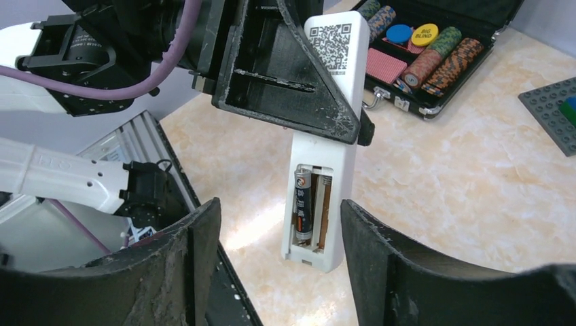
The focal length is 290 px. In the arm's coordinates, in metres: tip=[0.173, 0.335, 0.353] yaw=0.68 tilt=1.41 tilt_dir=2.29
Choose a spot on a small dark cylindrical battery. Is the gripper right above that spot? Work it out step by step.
Small dark cylindrical battery: at (303, 174)
Going straight down, the gripper lands at: (293, 226)
Offset right in the image: about 0.009 m
Offset up in the image: about 0.024 m
Image right, in the arm's axes = (cos(yaw), sin(yaw)) = (cos(0.68), sin(0.68)) = (0.778, 0.629)
Image up, in the arm's axes = (-sin(yaw), cos(yaw)) = (-0.629, 0.778)
Move = offset right * image right + offset up * image up = 0.009 * (0.778, 0.629) + 0.024 * (-0.629, 0.778) = (-0.008, 0.024) m
Target = tip + move = (0.173, 0.335) + (-0.008, 0.024) = (0.165, 0.359) m
Distance to move = sqrt((-0.008)^2 + 0.024^2) = 0.025 m
Lined up (within 0.02 m)? 0.025 >= 0.02, so no
